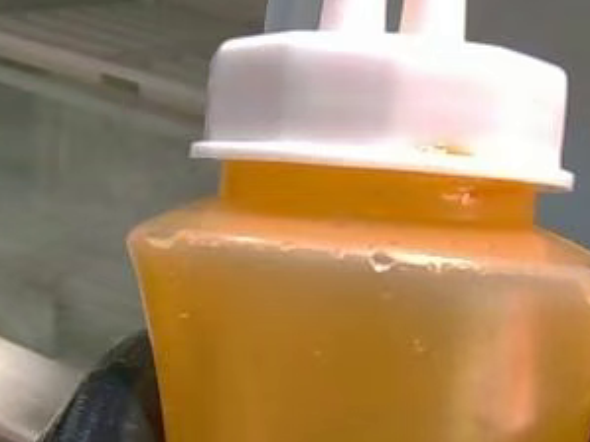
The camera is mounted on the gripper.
Seen from the camera, the spot at pixel <577, 411> lies at a depth of 66 millimeters.
The spot at pixel <34, 326> lies at roughly 634 millimeters from the camera.
Of the spot at pixel <417, 326> and the spot at pixel <160, 56>, the one with the larger depth is the spot at pixel <160, 56>.
The estimated depth of the spot at pixel <137, 253> from the camera is 69 millimeters.
